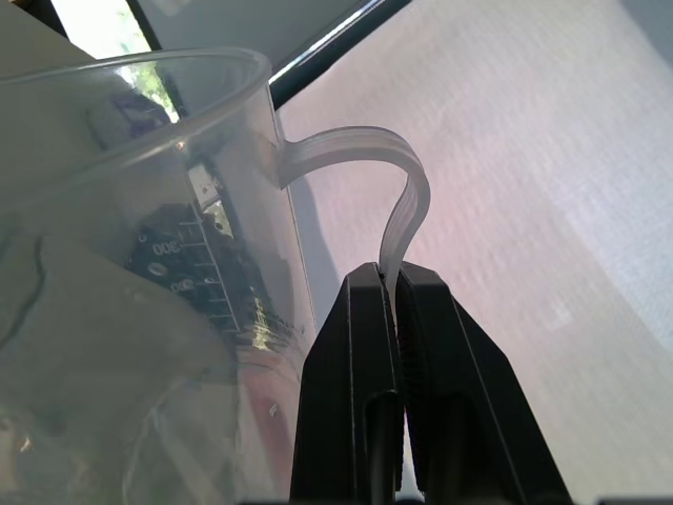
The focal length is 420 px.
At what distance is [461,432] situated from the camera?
0.06 meters

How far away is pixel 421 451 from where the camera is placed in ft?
0.22

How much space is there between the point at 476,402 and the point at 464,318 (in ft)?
0.05

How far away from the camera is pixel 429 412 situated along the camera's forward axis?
0.206 ft

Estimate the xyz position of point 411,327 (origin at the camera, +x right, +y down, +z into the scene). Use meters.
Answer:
(0.014, 0.013, 0.073)

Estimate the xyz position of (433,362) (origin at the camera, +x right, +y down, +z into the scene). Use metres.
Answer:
(0.016, 0.017, 0.064)

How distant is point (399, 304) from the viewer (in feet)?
0.27

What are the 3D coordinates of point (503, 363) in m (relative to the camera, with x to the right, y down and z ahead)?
(0.028, 0.018, 0.066)

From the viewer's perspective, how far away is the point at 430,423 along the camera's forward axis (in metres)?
0.06

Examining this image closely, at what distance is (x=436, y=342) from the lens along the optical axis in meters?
0.07

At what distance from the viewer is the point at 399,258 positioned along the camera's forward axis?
0.290 feet

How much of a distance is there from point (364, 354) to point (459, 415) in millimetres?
17

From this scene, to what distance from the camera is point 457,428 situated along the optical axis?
0.06 metres

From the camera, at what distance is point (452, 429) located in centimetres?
6.2
